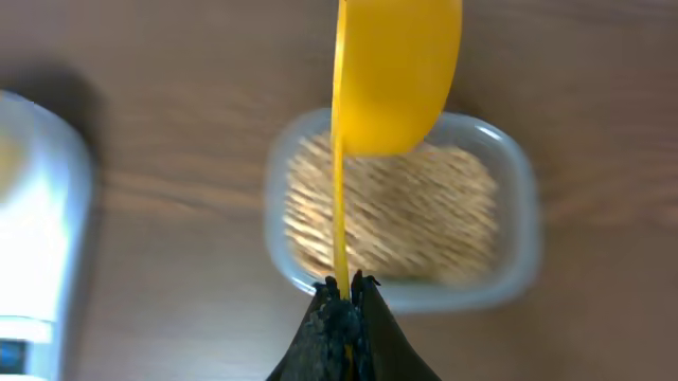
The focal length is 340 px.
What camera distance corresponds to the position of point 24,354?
23.2 centimetres

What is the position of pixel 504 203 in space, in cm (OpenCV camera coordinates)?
(11.2, 1.0, 22.6)

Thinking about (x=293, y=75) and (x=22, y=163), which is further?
(x=293, y=75)

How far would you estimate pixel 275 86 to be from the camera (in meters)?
0.300

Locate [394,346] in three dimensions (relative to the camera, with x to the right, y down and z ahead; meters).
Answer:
(0.011, 0.029, 0.062)

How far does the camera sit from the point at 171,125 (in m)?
0.289

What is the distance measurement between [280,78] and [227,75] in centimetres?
4.6

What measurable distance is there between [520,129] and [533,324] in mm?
161

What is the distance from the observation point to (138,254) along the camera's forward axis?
26.6 cm

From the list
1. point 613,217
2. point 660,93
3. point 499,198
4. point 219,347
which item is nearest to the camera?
point 499,198

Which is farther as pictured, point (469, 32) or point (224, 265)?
point (469, 32)

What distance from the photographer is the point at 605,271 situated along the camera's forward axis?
276 mm

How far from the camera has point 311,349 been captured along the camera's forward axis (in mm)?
63

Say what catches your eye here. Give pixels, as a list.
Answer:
- yellow scoop [397, 74]

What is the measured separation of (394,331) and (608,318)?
0.296 metres

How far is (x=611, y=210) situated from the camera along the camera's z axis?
287 millimetres

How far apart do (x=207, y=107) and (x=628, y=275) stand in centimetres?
37.5

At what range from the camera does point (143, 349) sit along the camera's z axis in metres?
0.253
